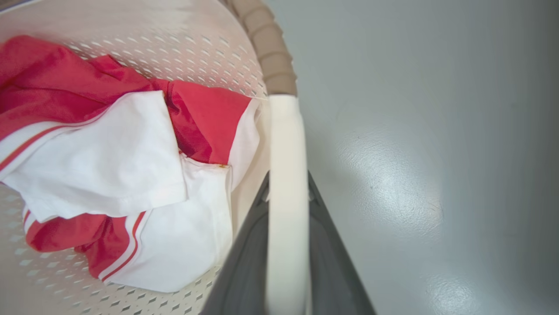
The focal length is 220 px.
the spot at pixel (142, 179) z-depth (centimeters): 17.6
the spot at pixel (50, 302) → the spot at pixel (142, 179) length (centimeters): 11.7
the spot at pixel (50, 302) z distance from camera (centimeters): 15.5
